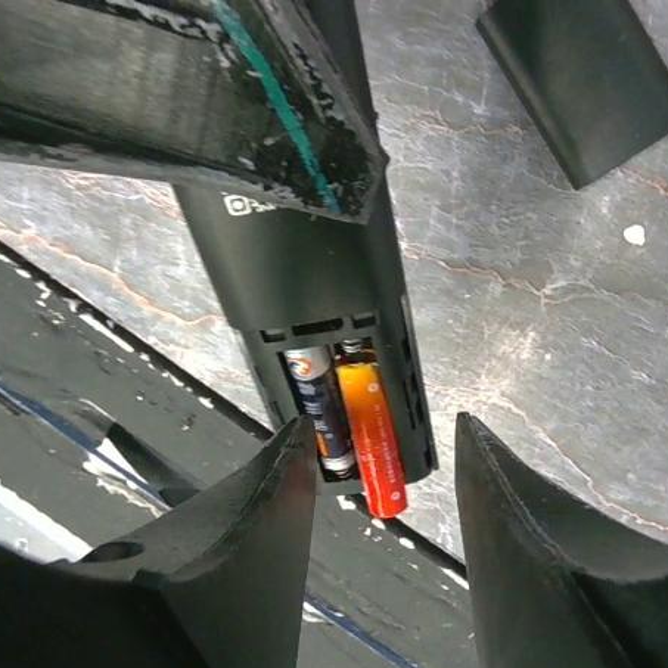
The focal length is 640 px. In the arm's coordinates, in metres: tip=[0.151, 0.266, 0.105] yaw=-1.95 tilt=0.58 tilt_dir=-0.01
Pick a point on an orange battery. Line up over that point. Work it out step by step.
Orange battery: at (364, 401)
Spot straight below the gripper: (388, 422)
Offset right in the picture ≈ -0.005 m
Offset up in the picture ≈ 0.007 m
Picture right, in the arm's axes = (cos(yaw), sin(yaw)) = (cos(-1.95), sin(-1.95)) = (-0.370, -0.929)
Picture up, in the arm's axes = (-sin(yaw), cos(yaw)) = (0.929, -0.370)
Move = offset right × picture right + offset up × picture up = -0.005 × (-0.370, -0.929) + 0.007 × (0.929, -0.370) = (0.008, 0.002) m
Goal = tip + move = (0.151, 0.266) + (0.008, 0.002) = (0.159, 0.268) m
Length of the move = √(0.008² + 0.002²) = 0.008 m
Lined up before moving (within 0.02 m)? 0.008 < 0.02, so yes
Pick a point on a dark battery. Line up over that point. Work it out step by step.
Dark battery: at (308, 362)
Spot straight below the gripper: (388, 422)
Offset right in the picture ≈ -0.017 m
Offset up in the picture ≈ 0.017 m
Picture right, in the arm's axes = (cos(yaw), sin(yaw)) = (cos(-1.95), sin(-1.95)) = (-0.370, -0.929)
Picture up, in the arm's axes = (-sin(yaw), cos(yaw)) = (0.929, -0.370)
Move = offset right × picture right + offset up × picture up = -0.017 × (-0.370, -0.929) + 0.017 × (0.929, -0.370) = (0.022, 0.010) m
Goal = tip + move = (0.151, 0.266) + (0.022, 0.010) = (0.173, 0.276) m
Length of the move = √(0.022² + 0.010²) = 0.024 m
Lined up before moving (within 0.02 m)? 0.024 ≥ 0.02, so no
